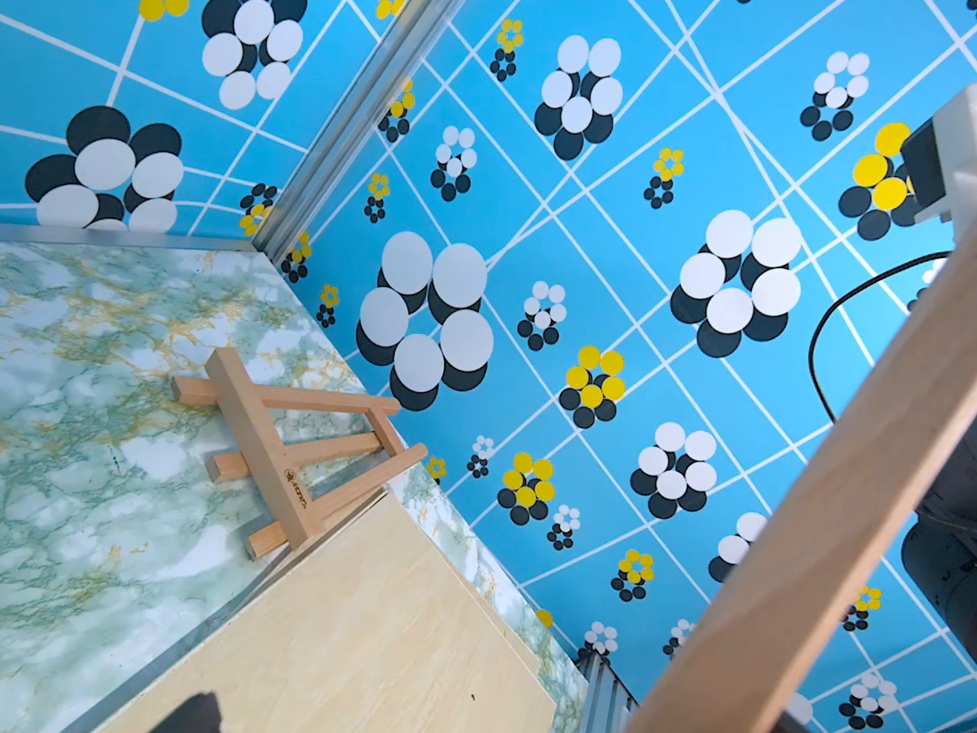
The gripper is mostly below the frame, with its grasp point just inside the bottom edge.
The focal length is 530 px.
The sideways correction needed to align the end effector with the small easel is 7.1 inches left.
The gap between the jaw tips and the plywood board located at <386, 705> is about 16.2 inches.
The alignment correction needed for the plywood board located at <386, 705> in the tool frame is 2.7 inches left and 12.8 inches down.
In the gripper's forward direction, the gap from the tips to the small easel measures 13.6 inches.
